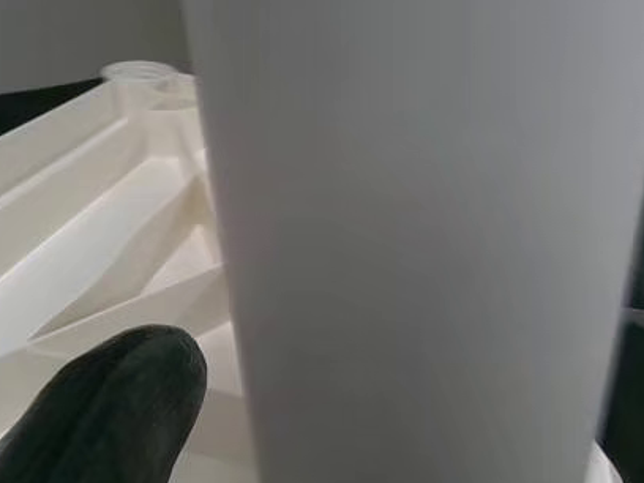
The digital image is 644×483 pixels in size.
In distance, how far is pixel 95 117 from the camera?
0.398 meters

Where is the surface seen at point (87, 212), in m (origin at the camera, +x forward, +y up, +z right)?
(0.323, 0.014, -0.117)

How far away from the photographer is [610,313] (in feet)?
0.216

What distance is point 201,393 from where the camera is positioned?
9.5cm

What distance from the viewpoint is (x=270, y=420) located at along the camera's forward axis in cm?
6.3

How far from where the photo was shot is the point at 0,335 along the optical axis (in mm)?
224

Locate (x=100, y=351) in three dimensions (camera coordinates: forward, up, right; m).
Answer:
(0.084, -0.014, -0.029)

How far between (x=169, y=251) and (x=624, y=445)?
24.0 cm

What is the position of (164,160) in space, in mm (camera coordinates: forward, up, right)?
(388, 48, -94)

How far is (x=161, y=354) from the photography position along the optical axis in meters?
0.085

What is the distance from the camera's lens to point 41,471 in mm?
60

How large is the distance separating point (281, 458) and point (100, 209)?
0.935ft

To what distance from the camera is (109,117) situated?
407mm

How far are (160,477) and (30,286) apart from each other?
203 millimetres

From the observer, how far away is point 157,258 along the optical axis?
0.924 feet
